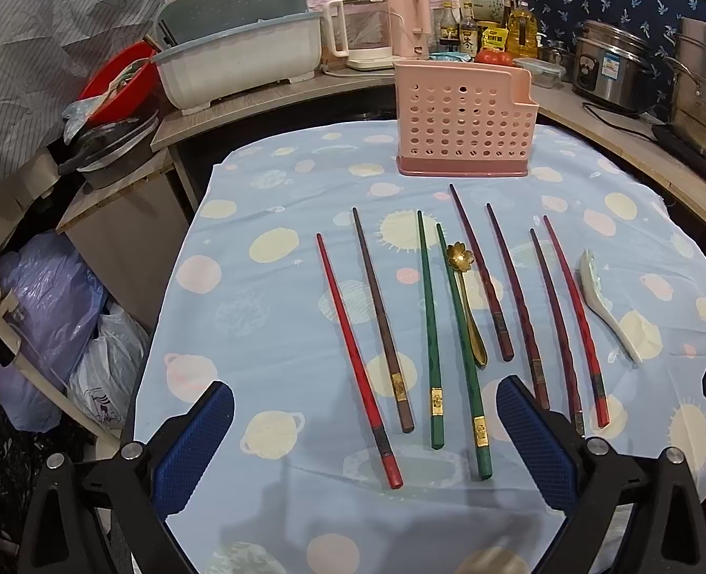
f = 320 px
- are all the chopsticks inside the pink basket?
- no, they're lying out on the tablecloth.
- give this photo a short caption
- chopsticks and spoons on a patterned tablecloth
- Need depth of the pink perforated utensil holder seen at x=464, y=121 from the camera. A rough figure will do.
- 13 inches
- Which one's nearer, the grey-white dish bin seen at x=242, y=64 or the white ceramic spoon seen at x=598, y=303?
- The white ceramic spoon
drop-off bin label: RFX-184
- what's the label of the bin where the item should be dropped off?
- RFX-184
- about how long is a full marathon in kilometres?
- about 42 km
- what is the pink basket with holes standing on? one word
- table
